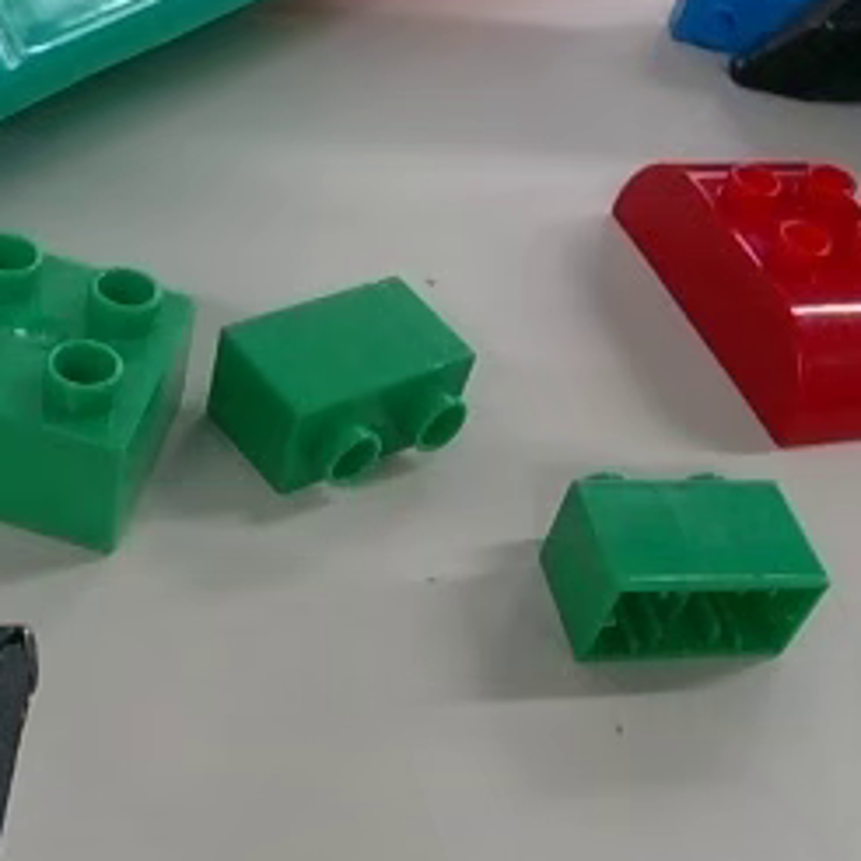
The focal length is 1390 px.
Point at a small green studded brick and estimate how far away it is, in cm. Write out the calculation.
Position in the image: (666, 572)
Endpoints: (544, 568), (824, 568)
Size in pixels = 824 - 544 = 280 px
Actual size: about 3.5 cm
Distance = focal length * actual size / size in pixels = 1390 * 3.5 / 280 = 17.4 cm
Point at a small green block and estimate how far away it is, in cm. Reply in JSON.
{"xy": [29, 379], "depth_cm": 16.4}
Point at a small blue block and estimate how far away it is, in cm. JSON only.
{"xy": [729, 12], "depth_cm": 28.6}
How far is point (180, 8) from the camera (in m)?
0.203
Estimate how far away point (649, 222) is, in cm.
23.7
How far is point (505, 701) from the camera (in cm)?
17.0
